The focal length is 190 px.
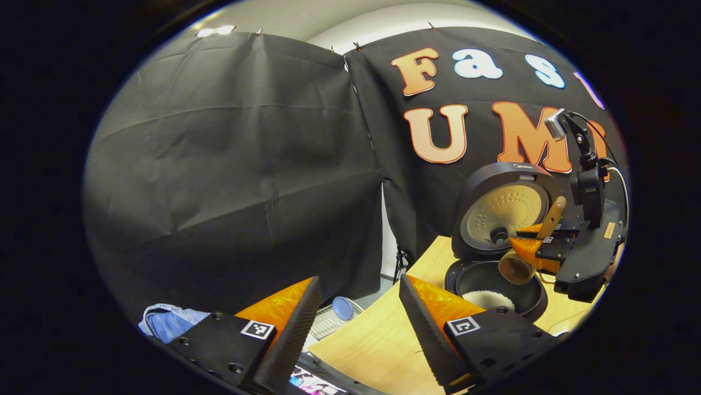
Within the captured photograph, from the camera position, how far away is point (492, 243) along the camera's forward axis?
321mm

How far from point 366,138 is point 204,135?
844mm

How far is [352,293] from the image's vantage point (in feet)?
3.902

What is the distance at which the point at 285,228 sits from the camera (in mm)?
609

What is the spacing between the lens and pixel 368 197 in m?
1.012

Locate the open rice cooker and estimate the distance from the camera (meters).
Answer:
(496, 282), 0.305 meters

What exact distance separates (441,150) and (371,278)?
3.630 ft

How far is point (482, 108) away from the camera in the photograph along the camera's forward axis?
1.767ft

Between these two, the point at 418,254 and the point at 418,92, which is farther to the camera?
the point at 418,254

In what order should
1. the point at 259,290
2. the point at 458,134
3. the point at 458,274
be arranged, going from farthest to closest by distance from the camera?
the point at 458,134 → the point at 259,290 → the point at 458,274

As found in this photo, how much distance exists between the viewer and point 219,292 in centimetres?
41.5

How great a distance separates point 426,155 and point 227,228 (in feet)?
3.007

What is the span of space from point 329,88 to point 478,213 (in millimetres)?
916

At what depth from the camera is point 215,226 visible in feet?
1.342

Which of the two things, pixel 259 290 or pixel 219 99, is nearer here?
pixel 219 99

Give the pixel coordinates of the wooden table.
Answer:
(382, 343)

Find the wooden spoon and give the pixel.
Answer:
[528,252]

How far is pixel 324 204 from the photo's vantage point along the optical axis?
2.441 ft

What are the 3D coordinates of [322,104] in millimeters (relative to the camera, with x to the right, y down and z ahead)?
(-130, -495, 749)

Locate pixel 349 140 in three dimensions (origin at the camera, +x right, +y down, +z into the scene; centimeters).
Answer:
(-0.4, -32.9, 89.9)
